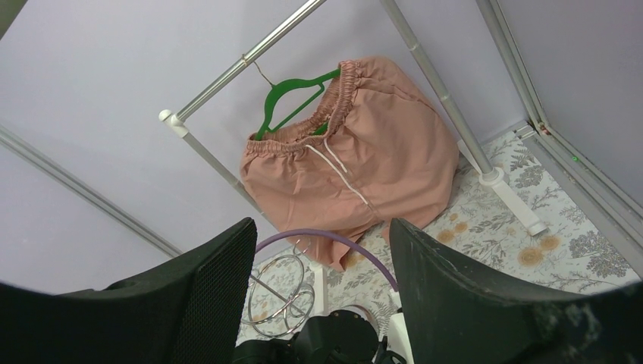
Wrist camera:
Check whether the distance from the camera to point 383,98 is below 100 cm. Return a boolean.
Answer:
true
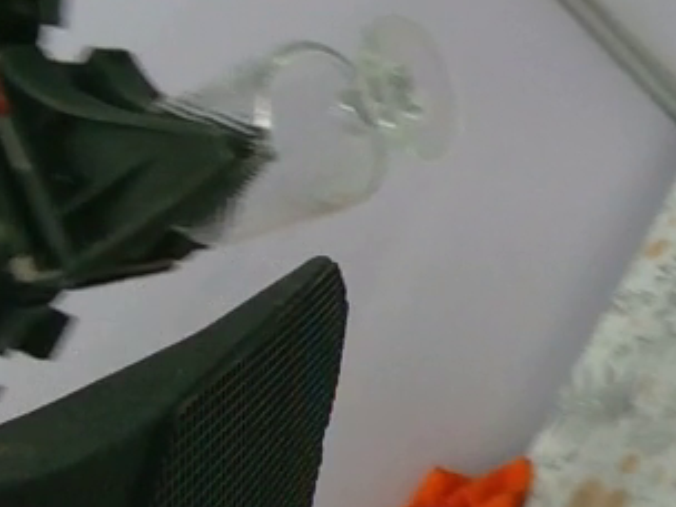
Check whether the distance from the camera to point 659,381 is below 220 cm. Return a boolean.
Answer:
true
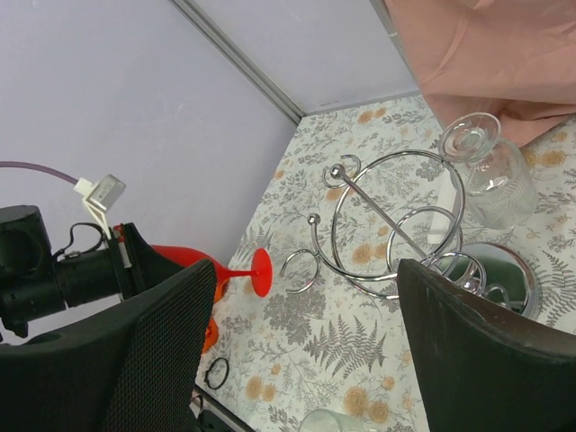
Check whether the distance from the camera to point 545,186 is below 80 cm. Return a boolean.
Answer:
true
